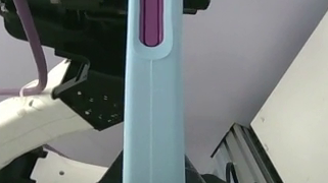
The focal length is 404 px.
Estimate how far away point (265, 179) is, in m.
0.638
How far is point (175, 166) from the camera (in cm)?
8.4
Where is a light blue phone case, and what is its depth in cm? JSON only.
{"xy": [150, 102], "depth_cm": 8.7}
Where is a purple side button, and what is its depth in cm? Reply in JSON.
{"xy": [152, 10], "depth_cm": 9.3}
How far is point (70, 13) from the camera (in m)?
0.294
